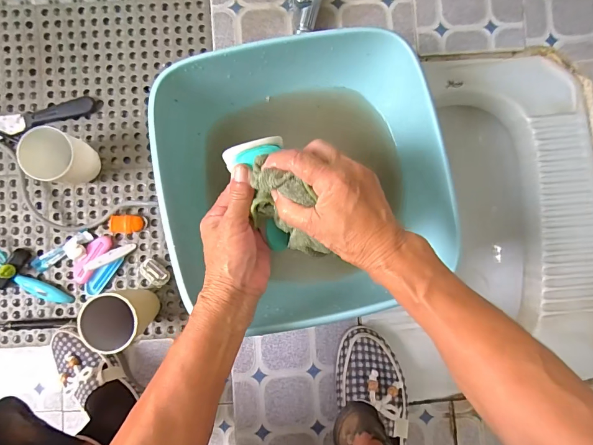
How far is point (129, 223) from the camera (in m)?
0.572
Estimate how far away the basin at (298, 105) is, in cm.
44.0
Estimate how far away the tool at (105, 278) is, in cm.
58.4
